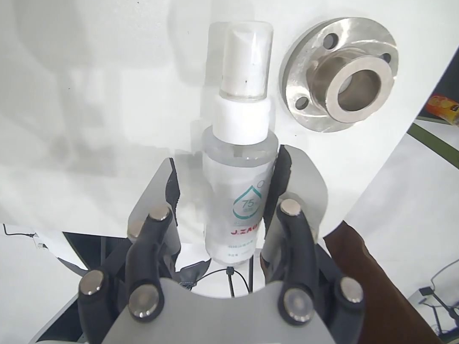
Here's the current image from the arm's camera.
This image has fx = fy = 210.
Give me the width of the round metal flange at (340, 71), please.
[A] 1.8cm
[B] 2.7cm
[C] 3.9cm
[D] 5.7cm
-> [D]
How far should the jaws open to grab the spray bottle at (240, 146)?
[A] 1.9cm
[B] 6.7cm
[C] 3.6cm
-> [C]
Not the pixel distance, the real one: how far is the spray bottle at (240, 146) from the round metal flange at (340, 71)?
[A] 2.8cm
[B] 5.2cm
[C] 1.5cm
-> [B]
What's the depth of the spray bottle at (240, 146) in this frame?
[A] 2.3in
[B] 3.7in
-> [B]
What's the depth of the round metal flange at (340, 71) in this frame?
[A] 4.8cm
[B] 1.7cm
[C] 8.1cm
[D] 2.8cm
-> [C]
